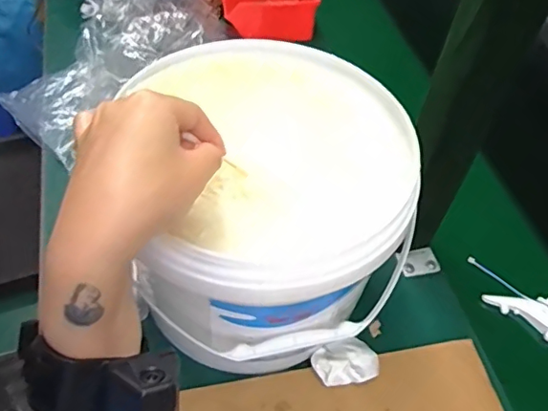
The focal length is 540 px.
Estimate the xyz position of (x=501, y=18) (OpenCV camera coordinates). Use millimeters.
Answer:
(151, -124, 363)

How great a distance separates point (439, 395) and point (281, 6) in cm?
54.7

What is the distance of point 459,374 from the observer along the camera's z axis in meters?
0.463

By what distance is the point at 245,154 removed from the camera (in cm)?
40.7

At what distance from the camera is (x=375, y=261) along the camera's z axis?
14.02 inches

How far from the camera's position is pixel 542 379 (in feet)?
1.902

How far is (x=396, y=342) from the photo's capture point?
0.493 meters

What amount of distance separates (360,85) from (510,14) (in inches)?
4.59

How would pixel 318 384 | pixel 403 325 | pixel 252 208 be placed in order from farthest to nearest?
pixel 403 325 > pixel 318 384 > pixel 252 208

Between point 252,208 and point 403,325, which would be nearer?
point 252,208

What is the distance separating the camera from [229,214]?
0.376 meters

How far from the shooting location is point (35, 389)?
271 millimetres

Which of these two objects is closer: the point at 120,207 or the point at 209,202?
the point at 120,207

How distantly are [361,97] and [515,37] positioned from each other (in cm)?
11.3

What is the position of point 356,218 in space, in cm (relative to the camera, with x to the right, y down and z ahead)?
(5.5, 0.9, 35.9)

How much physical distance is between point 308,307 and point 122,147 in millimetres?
177

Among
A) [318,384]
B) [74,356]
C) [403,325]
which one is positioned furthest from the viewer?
[403,325]

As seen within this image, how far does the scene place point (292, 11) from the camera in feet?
2.521

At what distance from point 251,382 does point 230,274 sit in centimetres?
16.5

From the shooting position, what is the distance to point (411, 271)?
0.548m

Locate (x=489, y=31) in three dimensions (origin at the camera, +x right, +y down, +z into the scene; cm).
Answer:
(14.7, -11.9, 37.1)

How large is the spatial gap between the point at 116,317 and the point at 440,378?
305mm

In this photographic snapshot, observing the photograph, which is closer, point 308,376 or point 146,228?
point 146,228
